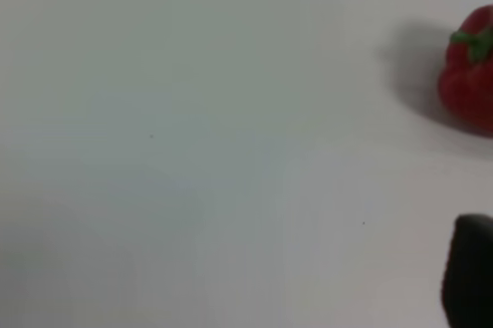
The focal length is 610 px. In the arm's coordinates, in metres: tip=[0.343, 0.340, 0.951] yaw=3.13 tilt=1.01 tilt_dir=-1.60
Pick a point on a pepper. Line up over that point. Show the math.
Pepper: pixel (472, 68)
Going straight down, the gripper lands: below the picture
Offset right in the picture ≈ 0.183 m
Offset up in the picture ≈ 0.183 m
Picture right, in the arm's axes = (cos(yaw), sin(yaw)) = (cos(3.13), sin(3.13)) = (-1.000, 0.012)
Picture up, in the arm's axes = (-sin(yaw), cos(yaw)) = (-0.012, -1.000)
Move = offset right · picture right + offset up · picture up = 0.183 · (-1.000, 0.012) + 0.183 · (-0.012, -1.000) = (-0.185, -0.181) m
New position = tip + move = (0.343, 0.340) + (-0.185, -0.181) = (0.158, 0.159) m
Length of the move = √((-0.185)² + (-0.181)²) = 0.259 m
Lined up to begin with (within 0.02 m)? 0.259 ≥ 0.02, so no
